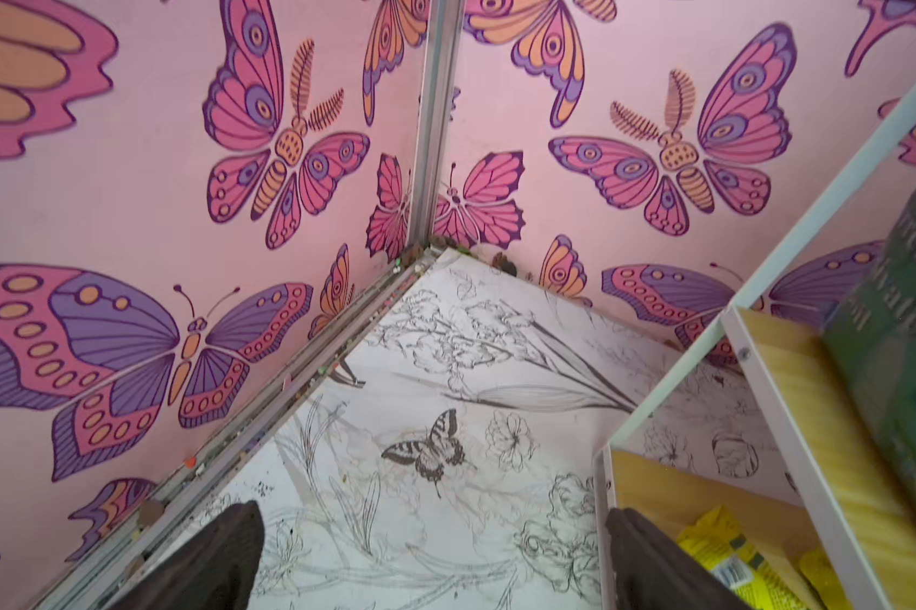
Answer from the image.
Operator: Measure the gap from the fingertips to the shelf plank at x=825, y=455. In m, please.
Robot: About 0.184 metres
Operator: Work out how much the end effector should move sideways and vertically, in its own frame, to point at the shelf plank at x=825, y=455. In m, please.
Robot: 0.172 metres right; 0.034 metres down
